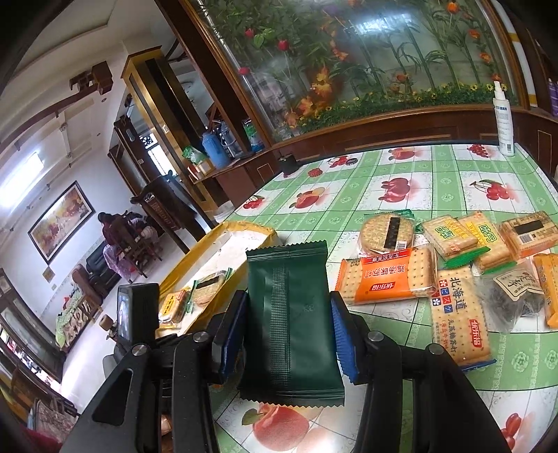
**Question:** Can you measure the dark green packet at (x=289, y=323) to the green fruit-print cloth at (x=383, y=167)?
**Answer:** 47.3 centimeters

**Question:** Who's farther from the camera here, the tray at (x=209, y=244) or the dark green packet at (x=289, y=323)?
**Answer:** the tray

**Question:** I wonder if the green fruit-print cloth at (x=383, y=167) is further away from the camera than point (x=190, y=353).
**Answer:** yes

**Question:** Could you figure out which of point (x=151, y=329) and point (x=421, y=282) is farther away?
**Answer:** point (x=421, y=282)

